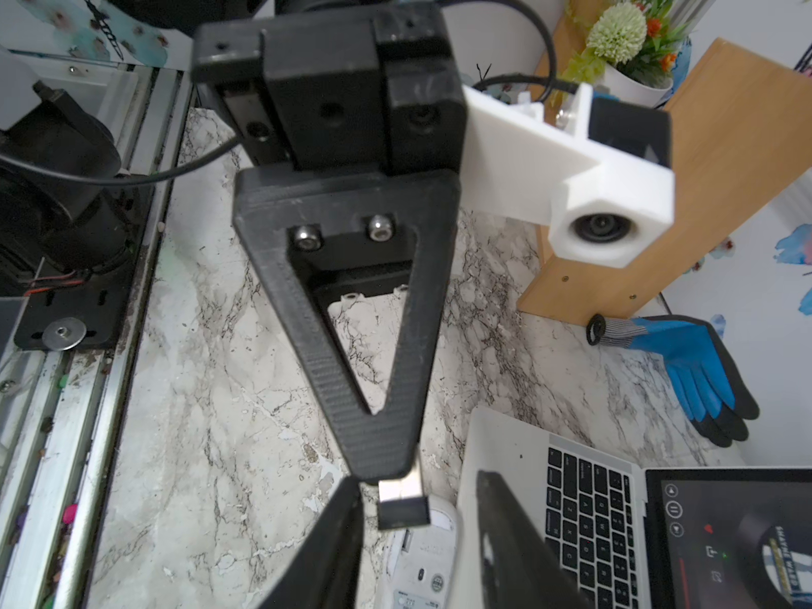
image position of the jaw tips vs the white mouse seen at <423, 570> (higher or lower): higher
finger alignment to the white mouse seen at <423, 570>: right by 0.007 metres / down by 0.215 metres
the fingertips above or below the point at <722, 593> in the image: above
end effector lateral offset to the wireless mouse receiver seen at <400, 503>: left by 0.003 metres
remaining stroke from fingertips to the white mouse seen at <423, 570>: 0.094 metres
